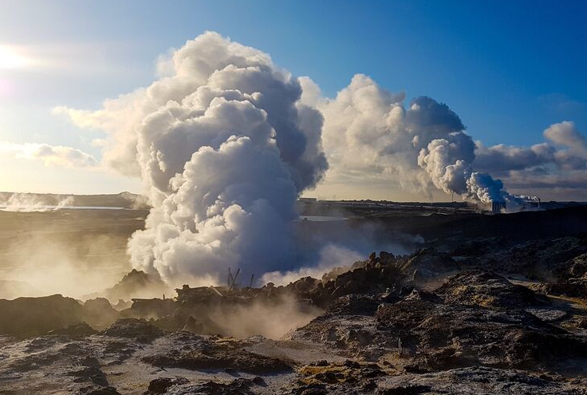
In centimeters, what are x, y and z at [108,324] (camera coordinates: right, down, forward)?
(-902, 620, 2626)

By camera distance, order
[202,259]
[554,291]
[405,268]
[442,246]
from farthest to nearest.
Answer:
[442,246] → [202,259] → [405,268] → [554,291]

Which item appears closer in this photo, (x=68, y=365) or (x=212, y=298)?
(x=68, y=365)

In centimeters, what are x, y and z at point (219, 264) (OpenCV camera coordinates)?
(-573, 520, 4171)

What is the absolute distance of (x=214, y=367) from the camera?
18.2 m

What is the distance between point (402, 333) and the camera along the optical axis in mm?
21660

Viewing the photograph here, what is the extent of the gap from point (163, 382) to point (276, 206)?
36454 millimetres

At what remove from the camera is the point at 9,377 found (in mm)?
16242

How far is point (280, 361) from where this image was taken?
18.4 metres

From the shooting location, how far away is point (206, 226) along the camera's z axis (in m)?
45.8

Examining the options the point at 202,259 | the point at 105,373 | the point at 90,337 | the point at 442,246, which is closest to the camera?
the point at 105,373

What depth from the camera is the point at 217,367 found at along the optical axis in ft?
59.7

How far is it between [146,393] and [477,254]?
1179 inches

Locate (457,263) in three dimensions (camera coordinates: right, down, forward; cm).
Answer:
(1069, 432, 3498)

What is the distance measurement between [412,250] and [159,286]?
91.6 feet

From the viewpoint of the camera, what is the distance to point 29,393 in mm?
15041

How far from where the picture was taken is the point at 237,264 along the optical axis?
4202cm

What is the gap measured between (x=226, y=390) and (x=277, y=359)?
14.3 ft

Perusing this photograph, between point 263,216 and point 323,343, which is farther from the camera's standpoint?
point 263,216

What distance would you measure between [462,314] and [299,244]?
31.0 m

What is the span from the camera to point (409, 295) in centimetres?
2680

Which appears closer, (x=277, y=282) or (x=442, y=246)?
(x=277, y=282)

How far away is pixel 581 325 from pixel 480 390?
9.93 meters
